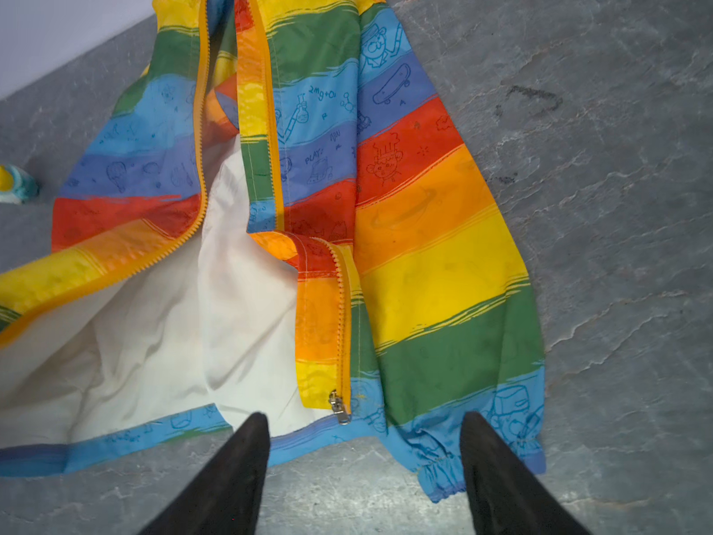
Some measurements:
Determine whether the spot at pixel 123,256 is located at a distance greater than 40 cm from the camera.
A. No B. Yes
A
The spot at pixel 405,286 or the spot at pixel 235,154: which one is farther away from the camera?
A. the spot at pixel 235,154 B. the spot at pixel 405,286
A
The spot at pixel 626,213 and the spot at pixel 270,18: which of them is farther from the lens?
A. the spot at pixel 270,18 B. the spot at pixel 626,213
A
How far from the spot at pixel 123,256 is the spot at pixel 84,142?
A. 95.9 cm B. 63.9 cm C. 42.6 cm D. 28.4 cm
D
What is the depth value of the spot at pixel 164,125?
A. 8.5 cm B. 13.1 cm C. 20.0 cm D. 30.8 cm
D
What's the range from the camera to the spot at pixel 84,142?
A. 60.1 cm B. 42.1 cm
B
